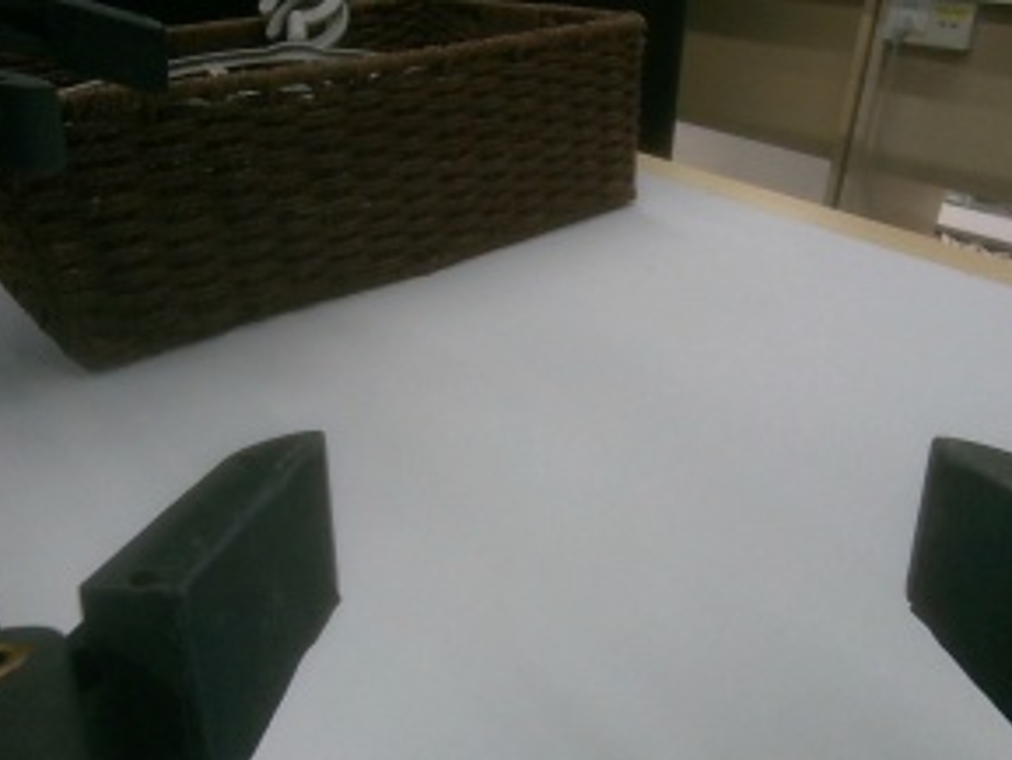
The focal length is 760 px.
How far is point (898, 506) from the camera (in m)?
0.285
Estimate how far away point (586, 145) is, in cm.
50.4
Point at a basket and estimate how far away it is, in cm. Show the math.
Location: (271, 187)
Edges: (284, 68), (351, 293)
Size in pixels = √((351 - 284)² + (293 - 68)²) = 235 px
Actual size ≈ 11.7 cm
Distance from the camera = focal length · actual size / size in pixels = 760 · 11.7 / 235 = 37.8 cm
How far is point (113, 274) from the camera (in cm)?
34.8
